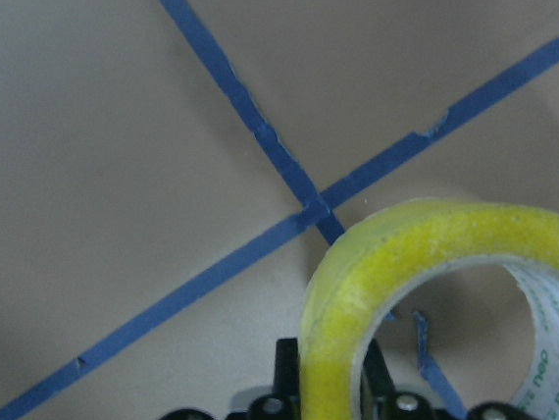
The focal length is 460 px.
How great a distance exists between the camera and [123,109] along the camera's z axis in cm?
20.1

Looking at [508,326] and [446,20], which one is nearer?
[446,20]

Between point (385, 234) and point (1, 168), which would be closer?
point (385, 234)

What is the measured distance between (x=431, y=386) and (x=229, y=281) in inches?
4.39

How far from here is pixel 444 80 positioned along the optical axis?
7.61 inches

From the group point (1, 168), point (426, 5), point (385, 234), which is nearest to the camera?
point (385, 234)

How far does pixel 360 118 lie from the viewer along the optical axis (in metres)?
0.198

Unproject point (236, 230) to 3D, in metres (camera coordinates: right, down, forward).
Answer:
(-0.020, 0.009, 0.211)

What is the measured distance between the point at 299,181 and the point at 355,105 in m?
0.041

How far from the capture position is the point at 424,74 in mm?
193

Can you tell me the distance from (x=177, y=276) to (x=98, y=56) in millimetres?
104

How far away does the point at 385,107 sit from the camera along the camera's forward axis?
19.7 cm

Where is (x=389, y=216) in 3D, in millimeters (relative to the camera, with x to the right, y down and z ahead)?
(48, 3, 196)

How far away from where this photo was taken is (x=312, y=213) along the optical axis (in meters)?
0.208

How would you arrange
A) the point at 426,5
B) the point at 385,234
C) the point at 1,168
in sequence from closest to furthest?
the point at 385,234 < the point at 426,5 < the point at 1,168

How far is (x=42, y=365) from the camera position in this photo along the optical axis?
229 mm

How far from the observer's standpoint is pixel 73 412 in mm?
235

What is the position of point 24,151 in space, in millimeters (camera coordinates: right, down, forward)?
(-114, -26, 207)

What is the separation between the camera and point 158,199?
8.24 inches

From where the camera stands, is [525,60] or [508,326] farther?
[508,326]

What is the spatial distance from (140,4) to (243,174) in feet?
0.273

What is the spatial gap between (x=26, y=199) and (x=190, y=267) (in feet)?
0.264

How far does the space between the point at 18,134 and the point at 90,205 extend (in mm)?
44
